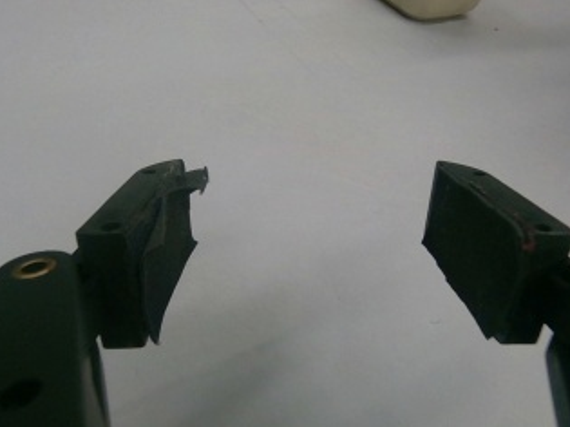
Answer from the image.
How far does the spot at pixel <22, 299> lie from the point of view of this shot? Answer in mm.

~64 millimetres.

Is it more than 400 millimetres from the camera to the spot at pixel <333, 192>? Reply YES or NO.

NO.

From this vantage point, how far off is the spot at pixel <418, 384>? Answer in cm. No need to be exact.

~13 centimetres.

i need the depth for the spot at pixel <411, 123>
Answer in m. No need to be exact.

~0.23 metres.

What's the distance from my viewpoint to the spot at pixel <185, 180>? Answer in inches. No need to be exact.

~4 inches.

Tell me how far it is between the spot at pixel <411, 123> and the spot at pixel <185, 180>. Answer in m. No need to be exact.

~0.16 metres.

